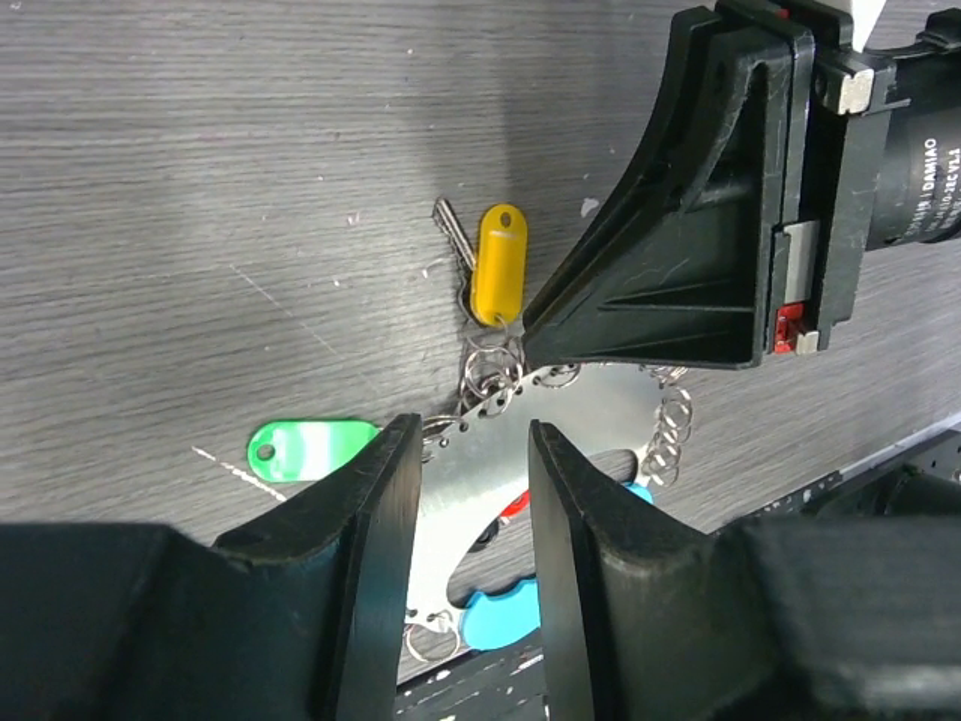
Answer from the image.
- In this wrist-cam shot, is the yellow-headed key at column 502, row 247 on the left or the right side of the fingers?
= right
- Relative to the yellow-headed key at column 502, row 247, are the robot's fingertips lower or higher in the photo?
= lower
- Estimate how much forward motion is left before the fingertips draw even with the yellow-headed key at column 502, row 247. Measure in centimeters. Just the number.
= 10.3
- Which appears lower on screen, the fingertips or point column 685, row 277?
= the fingertips
